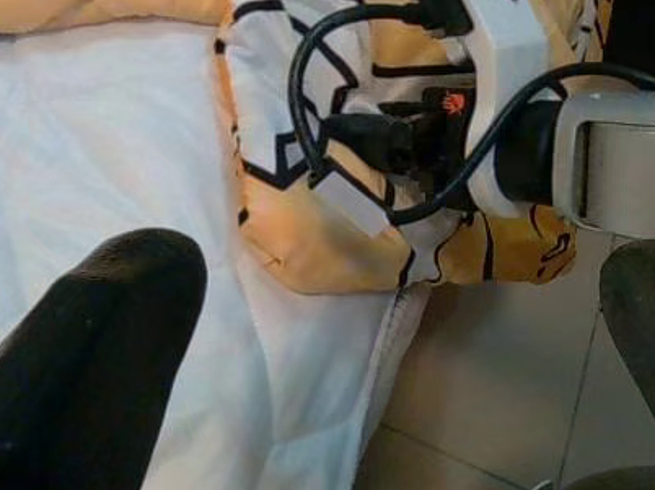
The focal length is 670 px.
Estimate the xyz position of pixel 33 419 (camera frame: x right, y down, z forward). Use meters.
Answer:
(-0.027, 0.016, 0.062)

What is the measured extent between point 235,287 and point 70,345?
0.240 m

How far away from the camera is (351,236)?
0.316m

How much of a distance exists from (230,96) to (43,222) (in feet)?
0.348

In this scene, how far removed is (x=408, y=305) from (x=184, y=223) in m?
0.142

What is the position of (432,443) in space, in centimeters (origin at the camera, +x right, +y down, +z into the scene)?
(13.6, 25.5, 87.0)

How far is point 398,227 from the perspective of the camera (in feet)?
1.091

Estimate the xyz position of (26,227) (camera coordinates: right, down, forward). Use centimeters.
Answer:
(-13.5, -0.8, 30.3)

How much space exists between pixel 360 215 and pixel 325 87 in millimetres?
70

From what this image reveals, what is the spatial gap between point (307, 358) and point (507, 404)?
65.2 cm

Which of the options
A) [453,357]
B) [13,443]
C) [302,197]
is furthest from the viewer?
[453,357]

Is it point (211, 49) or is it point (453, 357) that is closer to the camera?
point (211, 49)

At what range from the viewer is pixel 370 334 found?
1.137ft

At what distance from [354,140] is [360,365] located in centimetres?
11.4

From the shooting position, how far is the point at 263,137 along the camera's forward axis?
12.42 inches

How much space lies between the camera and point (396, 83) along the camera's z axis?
1.193 ft

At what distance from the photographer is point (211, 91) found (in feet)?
1.124

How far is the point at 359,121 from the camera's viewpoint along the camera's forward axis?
32.3cm

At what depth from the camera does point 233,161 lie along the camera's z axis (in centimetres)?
32.7

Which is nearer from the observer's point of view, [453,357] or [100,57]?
[100,57]

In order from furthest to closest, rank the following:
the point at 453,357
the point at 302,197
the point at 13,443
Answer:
the point at 453,357
the point at 302,197
the point at 13,443

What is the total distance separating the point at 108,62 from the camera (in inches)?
13.62
